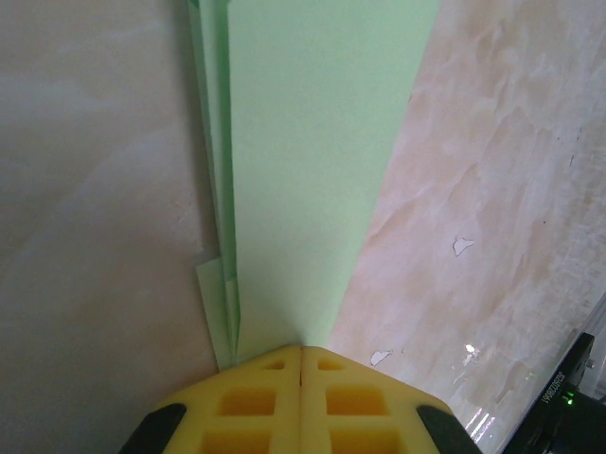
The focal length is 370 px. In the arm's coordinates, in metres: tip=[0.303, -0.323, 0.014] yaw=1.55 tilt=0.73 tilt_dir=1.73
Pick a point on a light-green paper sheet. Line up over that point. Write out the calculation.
Light-green paper sheet: at (312, 170)
Where the gripper would land: (296, 362)
Error right in the picture ≈ 0.004 m
Error up in the picture ≈ 0.048 m
Picture right, in the arm's axes = (cos(yaw), sin(yaw)) = (cos(1.55), sin(1.55)) = (0.021, 1.000)
Picture up, in the arm's axes = (-sin(yaw), cos(yaw)) = (-1.000, 0.021)
Move = error right × picture right + error up × picture up = 0.004 × (0.021, 1.000) + 0.048 × (-1.000, 0.021) = (-0.048, 0.005) m
New position = tip + move = (0.303, -0.323) + (-0.048, 0.005) = (0.255, -0.318) m
Distance to move = √((-0.048)² + 0.005²) = 0.048 m
Lined up to begin with (within 0.02 m)? 0.048 ≥ 0.02, so no
